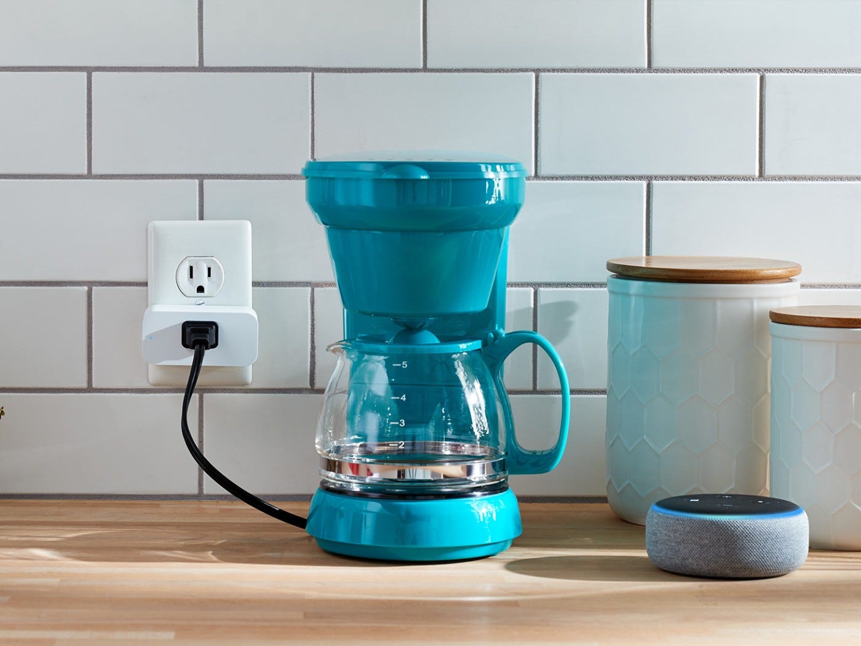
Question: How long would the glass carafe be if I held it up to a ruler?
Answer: 16.2 cm

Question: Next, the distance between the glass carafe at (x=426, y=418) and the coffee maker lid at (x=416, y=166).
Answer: 17.2 cm

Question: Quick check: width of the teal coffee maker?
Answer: 13.6 cm

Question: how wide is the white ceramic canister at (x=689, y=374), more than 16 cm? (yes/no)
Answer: No

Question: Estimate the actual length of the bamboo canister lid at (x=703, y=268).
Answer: 12.8 cm

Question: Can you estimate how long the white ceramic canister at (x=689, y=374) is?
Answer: 18.2 cm

